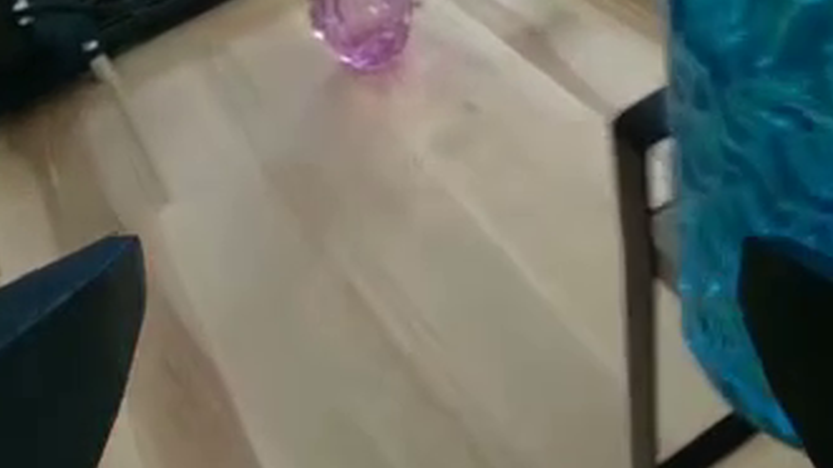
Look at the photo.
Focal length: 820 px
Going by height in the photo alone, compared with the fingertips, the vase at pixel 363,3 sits higher.
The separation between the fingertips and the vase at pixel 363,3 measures 14 inches.
